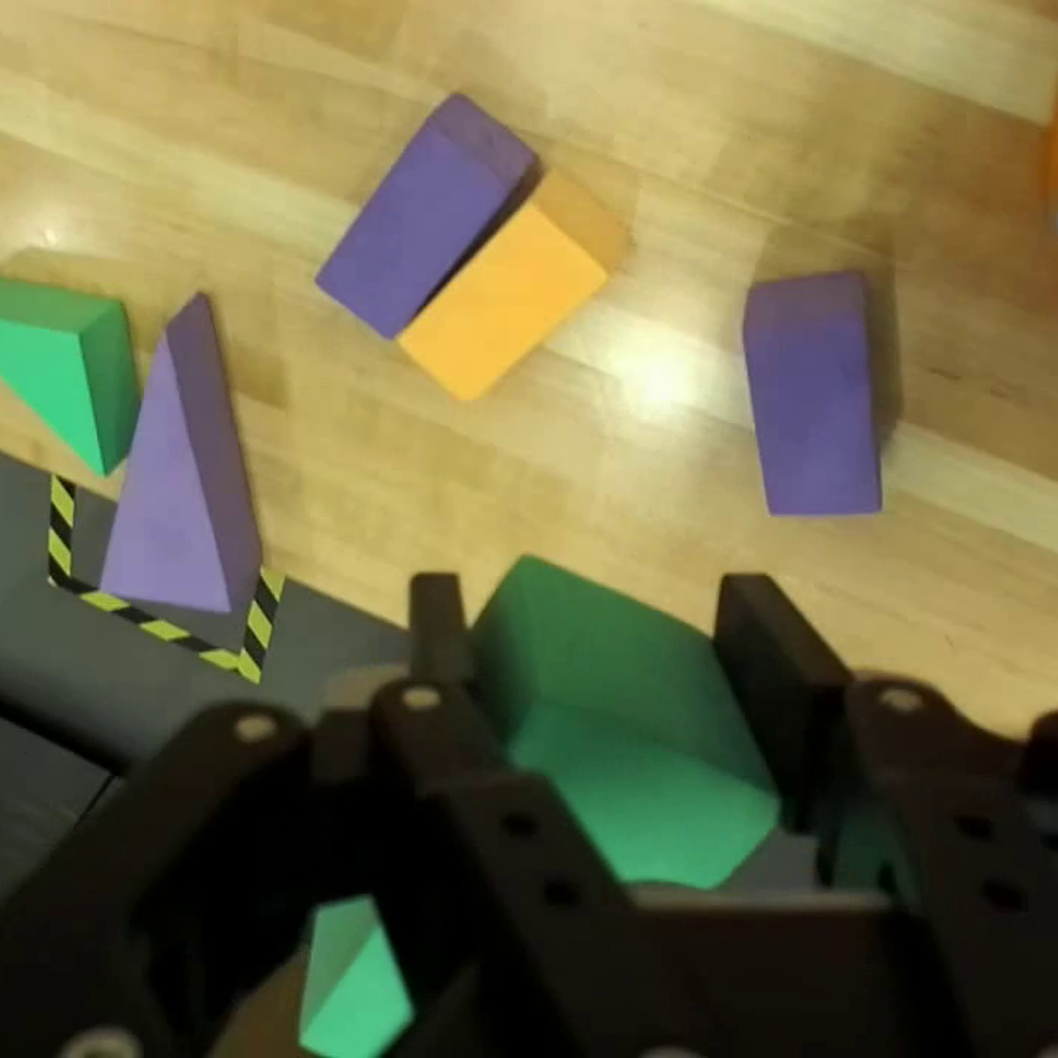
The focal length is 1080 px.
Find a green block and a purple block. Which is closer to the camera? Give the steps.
Green block: at (46, 332), depth ~ 44.7 cm
Purple block: at (465, 163), depth ~ 34.4 cm
Comparison: 34.4 < 44.7
Closer to the camera: purple block
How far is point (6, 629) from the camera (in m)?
2.33
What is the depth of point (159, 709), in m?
2.32
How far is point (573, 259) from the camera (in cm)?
35.0
